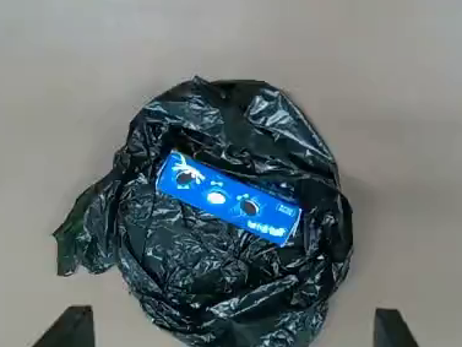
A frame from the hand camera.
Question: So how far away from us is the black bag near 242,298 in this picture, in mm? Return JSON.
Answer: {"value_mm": 655}

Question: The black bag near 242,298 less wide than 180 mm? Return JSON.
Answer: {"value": false}

